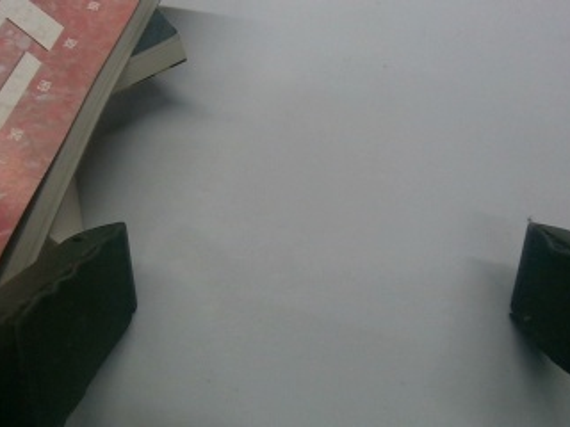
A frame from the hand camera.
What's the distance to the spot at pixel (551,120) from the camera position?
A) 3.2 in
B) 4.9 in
B
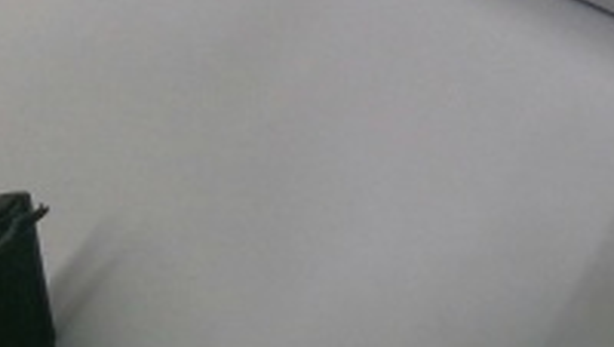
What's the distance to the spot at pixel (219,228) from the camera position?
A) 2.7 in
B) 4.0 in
B
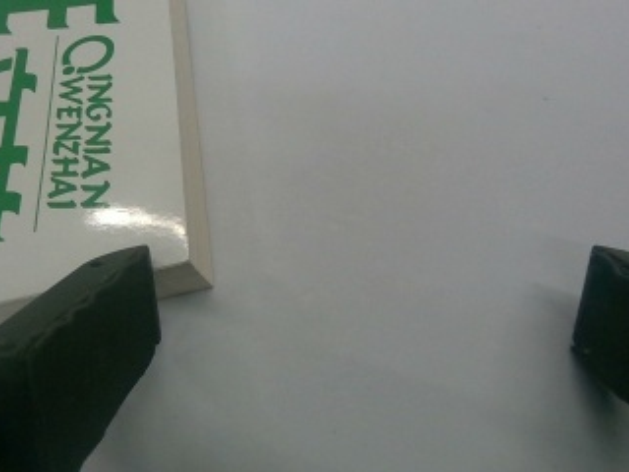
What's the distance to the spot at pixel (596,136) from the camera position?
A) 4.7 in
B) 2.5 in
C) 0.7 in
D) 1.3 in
A
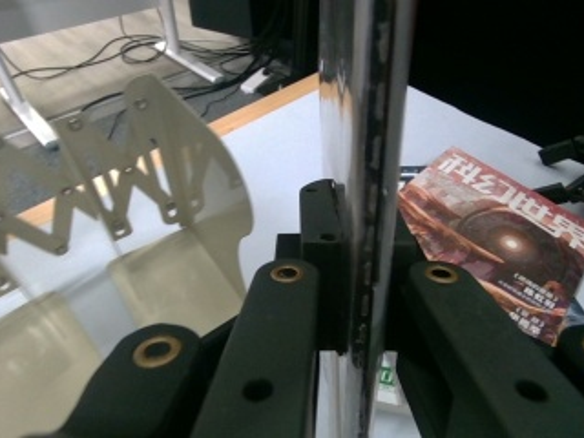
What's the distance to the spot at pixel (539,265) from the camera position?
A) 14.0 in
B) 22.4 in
A
